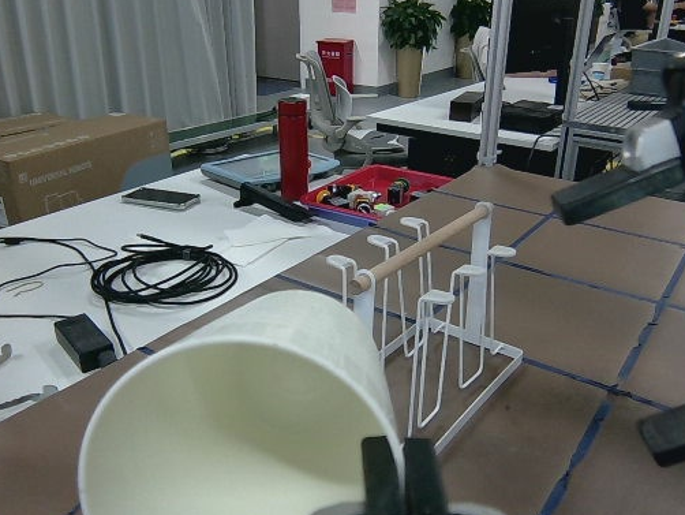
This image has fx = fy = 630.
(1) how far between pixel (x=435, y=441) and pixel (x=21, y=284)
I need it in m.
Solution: ~0.780 m
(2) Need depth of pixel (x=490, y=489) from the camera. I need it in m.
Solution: ~0.546 m
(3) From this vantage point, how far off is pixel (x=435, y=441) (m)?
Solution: ~0.602 m
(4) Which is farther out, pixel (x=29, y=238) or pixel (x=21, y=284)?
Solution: pixel (x=29, y=238)
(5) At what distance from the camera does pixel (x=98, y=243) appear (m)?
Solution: ~1.211 m
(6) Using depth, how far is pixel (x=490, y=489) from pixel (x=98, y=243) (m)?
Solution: ~0.916 m
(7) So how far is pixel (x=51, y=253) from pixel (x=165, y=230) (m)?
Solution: ~0.213 m
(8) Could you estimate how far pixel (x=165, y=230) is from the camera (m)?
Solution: ~1.275 m
